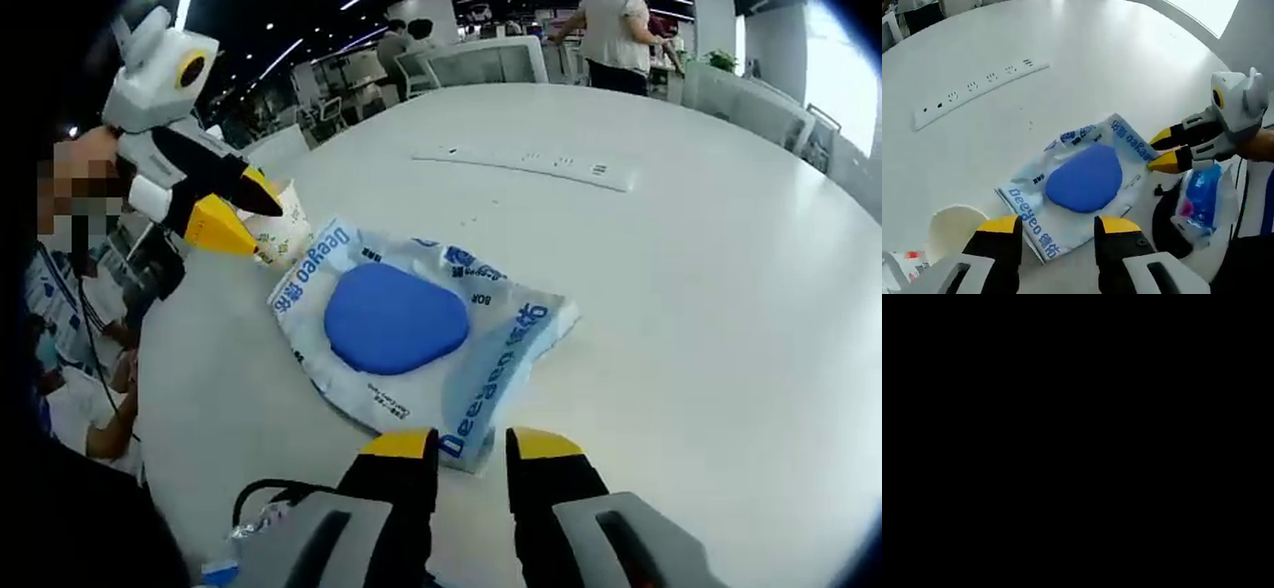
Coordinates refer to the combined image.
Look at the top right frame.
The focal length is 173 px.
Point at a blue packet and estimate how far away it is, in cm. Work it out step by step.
Pixel: (1079, 181)
Edge pixels: (1068, 158), (1107, 204)
Apparent size = sqrt((1107 - 1068)^2 + (204 - 158)^2) = 60 px
Actual size ≈ 7.9 cm
Distance from the camera = focal length * actual size / apparent size = 173 * 7.9 / 60 = 22.8 cm
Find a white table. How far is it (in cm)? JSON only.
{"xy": [1082, 35], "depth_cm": 45.0}
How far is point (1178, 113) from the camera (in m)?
0.33
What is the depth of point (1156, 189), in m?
0.23
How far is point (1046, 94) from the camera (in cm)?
30.2
